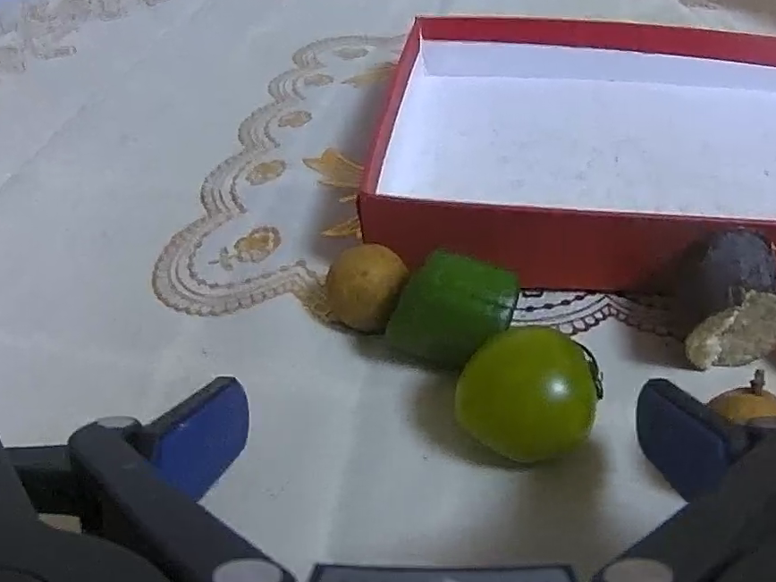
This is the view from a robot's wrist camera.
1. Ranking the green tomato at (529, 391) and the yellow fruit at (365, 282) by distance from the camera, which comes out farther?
yellow fruit
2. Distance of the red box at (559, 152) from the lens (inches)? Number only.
11.6
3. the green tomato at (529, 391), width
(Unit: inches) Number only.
1.4
